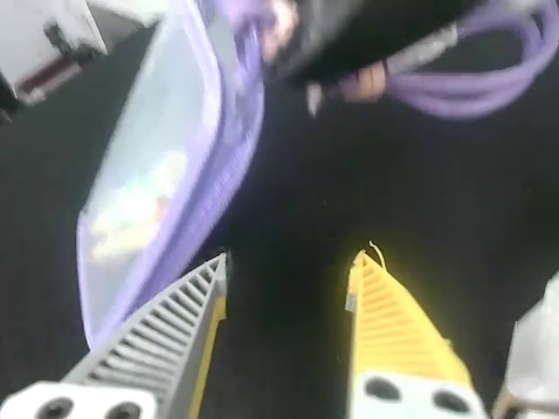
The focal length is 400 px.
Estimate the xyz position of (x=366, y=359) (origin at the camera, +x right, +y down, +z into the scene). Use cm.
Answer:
(2.1, 3.4, 8.7)

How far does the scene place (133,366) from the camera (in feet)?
0.270

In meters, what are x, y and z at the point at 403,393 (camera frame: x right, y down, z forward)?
(0.024, 0.035, 0.073)

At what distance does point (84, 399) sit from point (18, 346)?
0.290 m

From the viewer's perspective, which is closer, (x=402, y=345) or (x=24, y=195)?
(x=402, y=345)

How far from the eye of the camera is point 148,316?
9.6 cm

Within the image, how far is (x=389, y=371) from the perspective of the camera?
0.082m

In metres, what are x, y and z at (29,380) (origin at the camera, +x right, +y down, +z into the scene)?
(-0.170, 0.125, 0.281)

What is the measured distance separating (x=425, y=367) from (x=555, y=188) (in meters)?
0.275

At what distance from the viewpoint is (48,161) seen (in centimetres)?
41.2

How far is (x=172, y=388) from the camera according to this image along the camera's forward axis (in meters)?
0.078

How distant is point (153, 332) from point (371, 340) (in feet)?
0.166

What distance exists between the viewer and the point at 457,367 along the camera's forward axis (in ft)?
0.270

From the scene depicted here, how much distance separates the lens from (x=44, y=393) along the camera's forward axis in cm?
6.9

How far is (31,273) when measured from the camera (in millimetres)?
338

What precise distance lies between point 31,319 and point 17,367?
36 mm

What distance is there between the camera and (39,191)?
39.0cm

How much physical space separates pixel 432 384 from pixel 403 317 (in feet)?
0.084

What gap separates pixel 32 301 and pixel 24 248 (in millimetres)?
58
